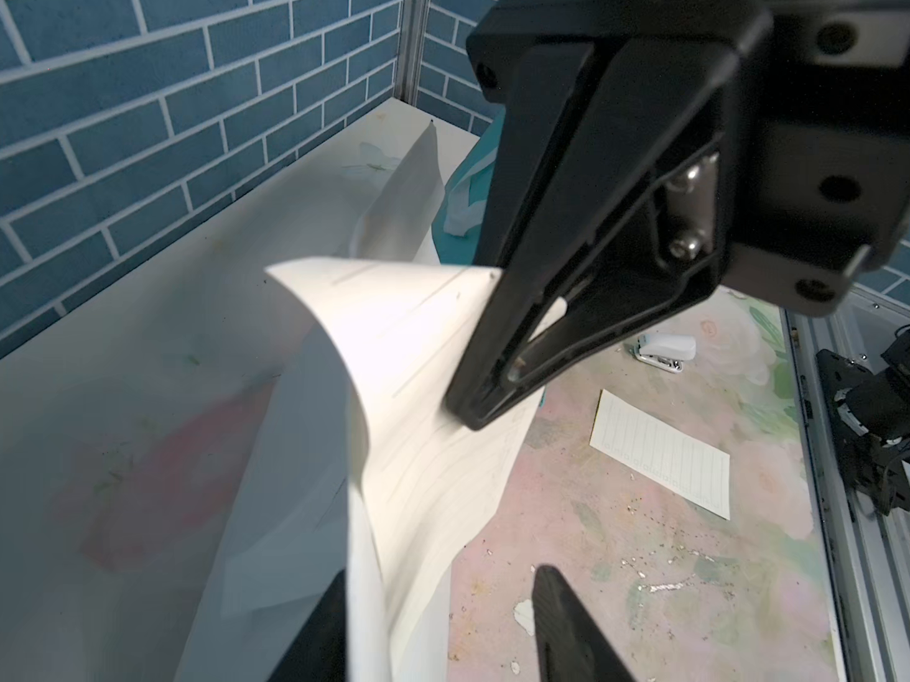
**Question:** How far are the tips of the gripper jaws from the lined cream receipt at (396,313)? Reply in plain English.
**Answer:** It measures 0.058 m.

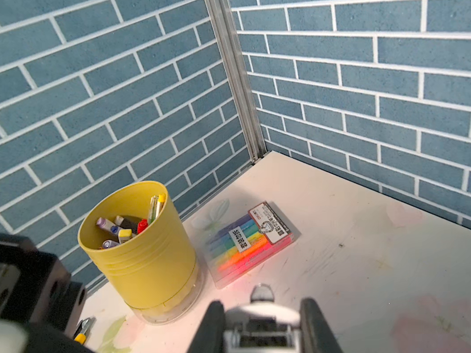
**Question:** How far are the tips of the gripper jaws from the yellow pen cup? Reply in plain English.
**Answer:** It measures 0.325 m.

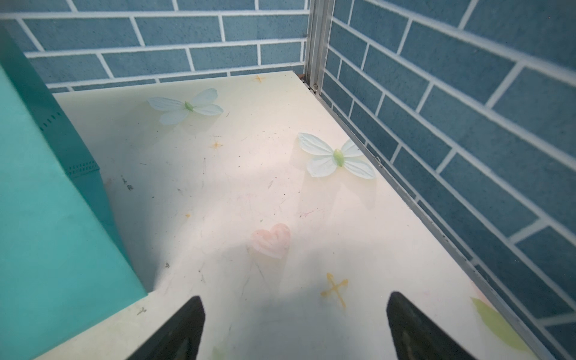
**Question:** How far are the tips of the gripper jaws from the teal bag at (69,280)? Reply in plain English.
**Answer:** It measures 0.122 m.

